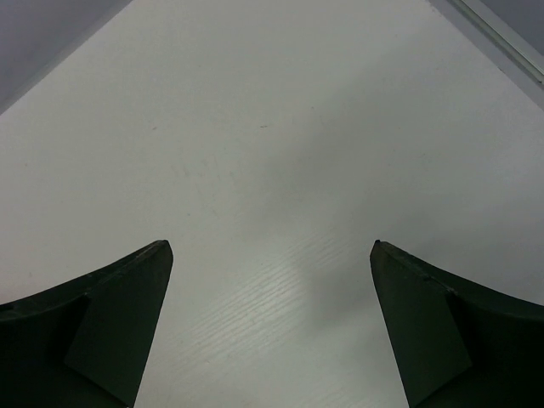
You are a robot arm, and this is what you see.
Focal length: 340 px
Let me know the depth of pixel (193, 331).
Answer:
29.2cm
What is the depth value of pixel (47, 153)?
Answer:
38.6cm
how far away is pixel (113, 363) from pixel (249, 20)
Answer:
33.2cm
How much further from the lens than pixel (90, 339) is pixel (33, 59)?
Answer:
33.9cm
How much more distant from the viewpoint is pixel (249, 20) than pixel (113, 363)?
Answer:
23.8cm
Tell me if pixel (415, 352) is nearer to the camera than 4.2cm. Return a boolean.
Answer:
False
